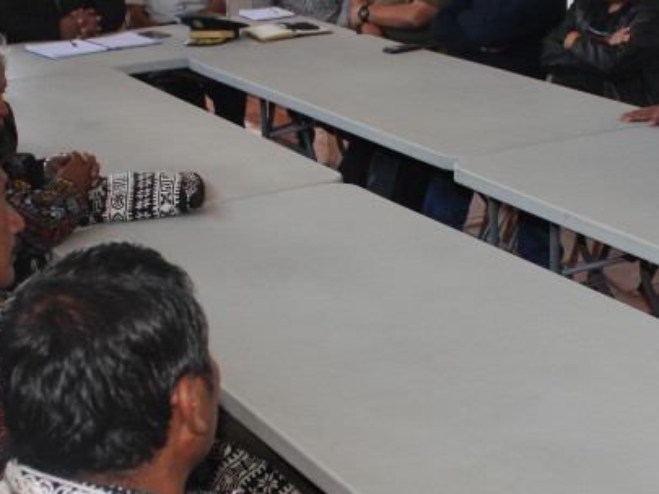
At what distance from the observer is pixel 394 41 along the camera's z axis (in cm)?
525

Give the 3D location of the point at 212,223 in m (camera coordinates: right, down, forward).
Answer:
(-0.24, -0.05, 2.71)

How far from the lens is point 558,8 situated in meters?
4.54

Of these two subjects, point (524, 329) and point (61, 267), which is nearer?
point (61, 267)

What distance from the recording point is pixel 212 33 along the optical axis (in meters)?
4.71

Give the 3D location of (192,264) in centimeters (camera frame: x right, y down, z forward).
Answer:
(-26, 3, 247)

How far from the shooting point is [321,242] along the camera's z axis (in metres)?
2.55

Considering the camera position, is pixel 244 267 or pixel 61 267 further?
pixel 244 267

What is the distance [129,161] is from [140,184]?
1.48ft

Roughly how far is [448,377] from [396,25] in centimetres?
343

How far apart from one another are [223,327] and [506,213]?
9.50 feet

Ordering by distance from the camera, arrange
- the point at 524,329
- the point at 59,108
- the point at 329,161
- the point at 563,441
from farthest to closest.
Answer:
the point at 329,161 > the point at 59,108 > the point at 524,329 > the point at 563,441

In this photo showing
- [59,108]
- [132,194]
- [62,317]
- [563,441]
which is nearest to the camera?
[62,317]

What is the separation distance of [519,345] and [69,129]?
1932 mm

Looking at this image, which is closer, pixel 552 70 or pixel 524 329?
pixel 524 329

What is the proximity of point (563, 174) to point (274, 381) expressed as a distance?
1.18 metres

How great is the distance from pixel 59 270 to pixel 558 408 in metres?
0.77

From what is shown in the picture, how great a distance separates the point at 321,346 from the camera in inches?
80.8

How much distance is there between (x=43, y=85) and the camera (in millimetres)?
4161

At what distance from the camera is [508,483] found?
1599mm

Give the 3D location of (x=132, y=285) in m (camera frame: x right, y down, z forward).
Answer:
(-0.20, 0.04, 1.33)

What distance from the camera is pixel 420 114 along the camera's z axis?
3494 mm

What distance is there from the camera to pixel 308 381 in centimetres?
193
